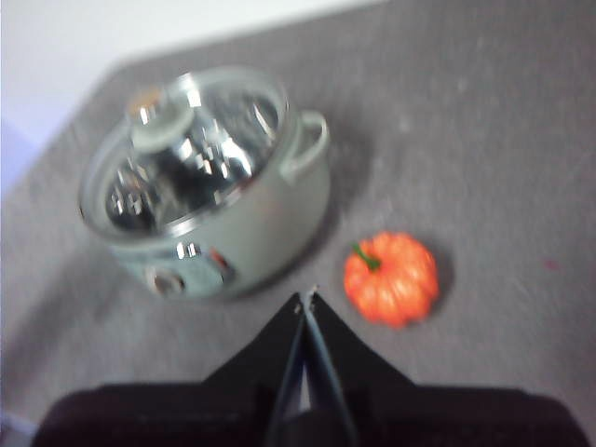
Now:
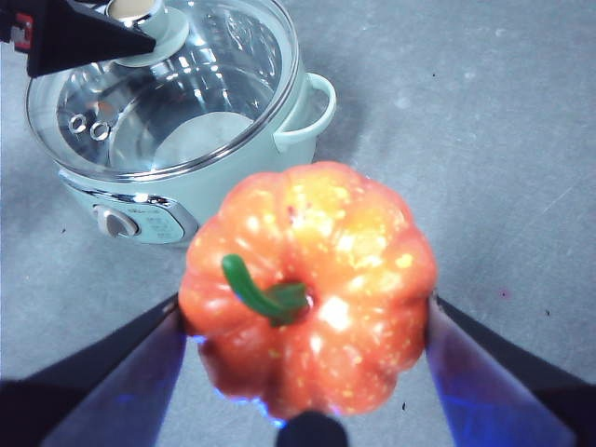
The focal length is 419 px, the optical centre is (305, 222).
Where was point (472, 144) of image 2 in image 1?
[480, 140]
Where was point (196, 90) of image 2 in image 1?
[222, 165]
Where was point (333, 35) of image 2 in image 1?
[332, 91]
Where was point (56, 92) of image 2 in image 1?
[102, 189]
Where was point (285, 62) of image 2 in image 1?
[279, 113]
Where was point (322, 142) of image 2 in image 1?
[338, 177]
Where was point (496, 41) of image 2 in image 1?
[480, 49]
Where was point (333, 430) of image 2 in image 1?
on the gripper
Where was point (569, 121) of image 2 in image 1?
[570, 93]
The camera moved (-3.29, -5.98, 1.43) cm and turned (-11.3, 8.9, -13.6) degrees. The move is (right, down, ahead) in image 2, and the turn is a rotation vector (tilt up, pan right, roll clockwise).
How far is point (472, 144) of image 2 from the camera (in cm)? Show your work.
Match in image 1: (480, 140)
Lens distortion: small
With the camera's turn undone = (480, 140) rotated by (11.3, -8.9, 13.6) degrees = (438, 94)
Disparity in y = 94 − 144 = -50 px
Pixels from centre = 94 − 222 = -128 px
Depth = (focal length × move down − pixels from centre × move ahead) / disparity = (419 × (-5.98) − (-128) × 1.43) / (-50) = (-2505.62 − (-183.04)) / (-50) = -2322.58 / (-50) = 46.5 cm
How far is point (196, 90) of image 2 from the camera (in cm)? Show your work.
Match in image 1: (222, 165)
Lens distortion: small
With the camera's turn undone = (222, 165) rotated by (11.3, -8.9, 13.6) degrees = (174, 45)
Disparity in y = 45 − 90 = -45 px
Pixels from centre = 45 − 222 = -177 px
Depth = (focal length × move down − pixels from centre × move ahead) / disparity = (419 × (-5.98) − (-177) × 1.43) / (-45) = (-2505.62 − (-253.11)) / (-45) = -2252.51 / (-45) = 50.1 cm
